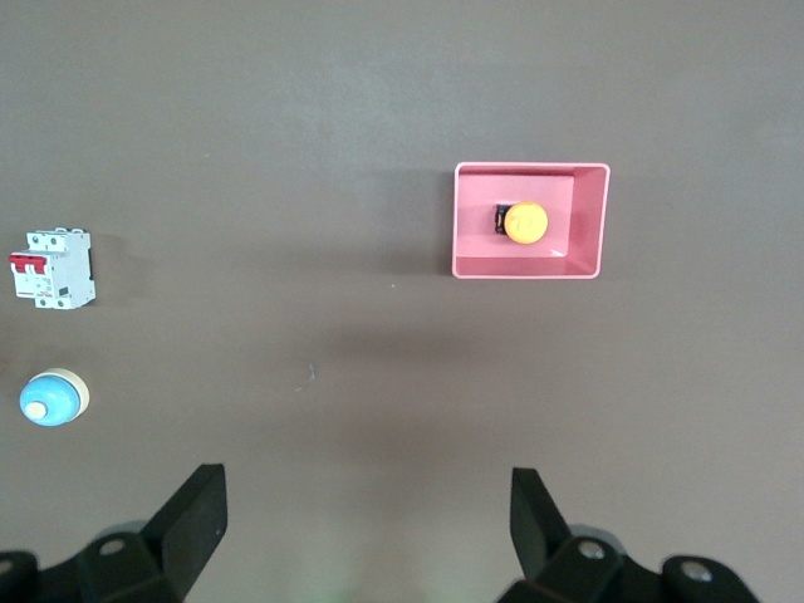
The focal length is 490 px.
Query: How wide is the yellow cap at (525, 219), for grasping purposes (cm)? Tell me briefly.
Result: Maybe 3.8 centimetres.
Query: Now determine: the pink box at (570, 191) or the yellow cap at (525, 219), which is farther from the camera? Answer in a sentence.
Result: The pink box is the farther one.
